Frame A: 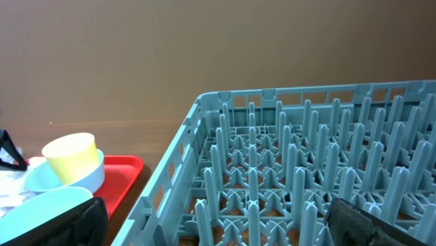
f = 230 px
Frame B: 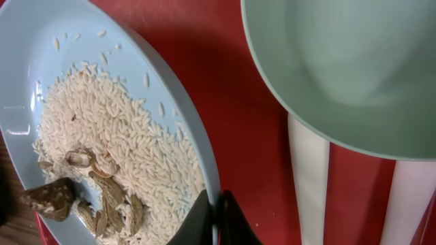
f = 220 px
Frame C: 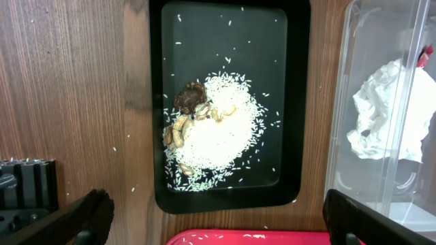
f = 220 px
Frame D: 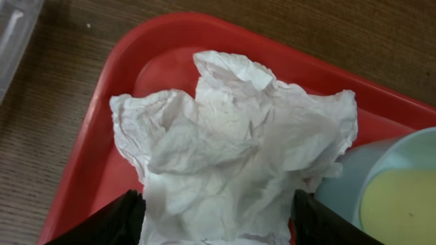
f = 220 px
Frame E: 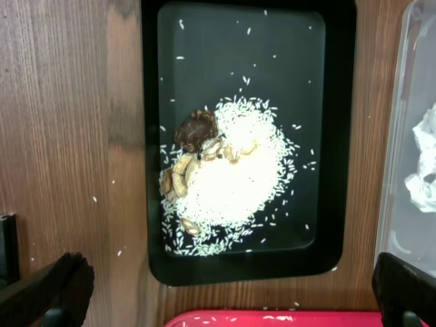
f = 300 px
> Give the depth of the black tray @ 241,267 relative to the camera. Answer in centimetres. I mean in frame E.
31.3
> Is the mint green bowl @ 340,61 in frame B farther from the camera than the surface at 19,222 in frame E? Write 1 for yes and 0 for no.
0
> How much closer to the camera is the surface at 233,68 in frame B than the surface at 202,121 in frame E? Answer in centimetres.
14.7
